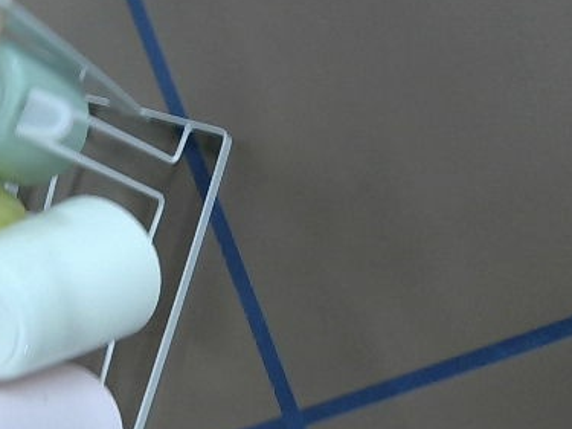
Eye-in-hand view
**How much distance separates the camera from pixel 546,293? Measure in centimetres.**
About 39.3cm.

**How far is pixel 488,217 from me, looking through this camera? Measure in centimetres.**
About 40.3cm.

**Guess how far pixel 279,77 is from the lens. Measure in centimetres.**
About 43.3cm.

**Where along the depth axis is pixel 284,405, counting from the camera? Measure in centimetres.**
About 40.2cm.

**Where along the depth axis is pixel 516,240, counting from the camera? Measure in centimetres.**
About 40.0cm.

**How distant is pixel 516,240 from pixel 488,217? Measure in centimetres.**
About 1.9cm.

